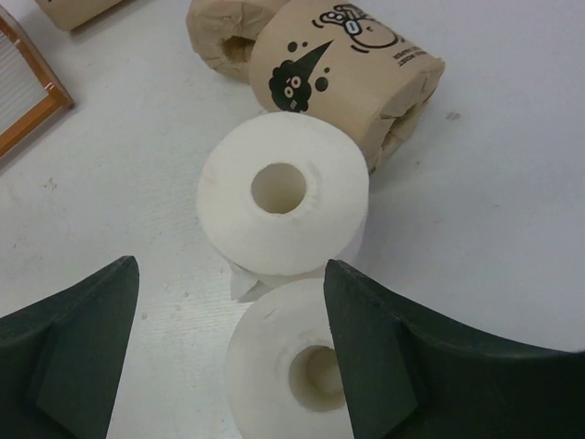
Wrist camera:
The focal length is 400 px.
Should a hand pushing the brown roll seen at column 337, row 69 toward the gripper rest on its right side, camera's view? Yes.
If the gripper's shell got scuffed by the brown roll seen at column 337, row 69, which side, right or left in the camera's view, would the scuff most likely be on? Right.
